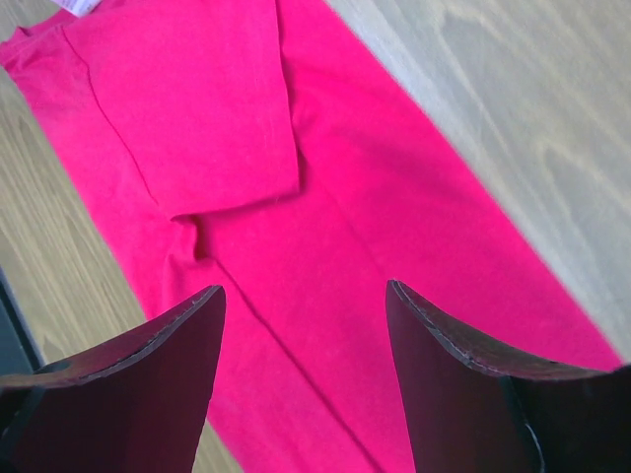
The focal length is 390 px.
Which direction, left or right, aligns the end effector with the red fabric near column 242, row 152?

left

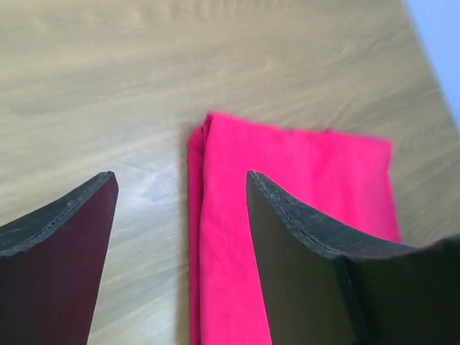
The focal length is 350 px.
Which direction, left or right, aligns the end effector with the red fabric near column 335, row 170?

right

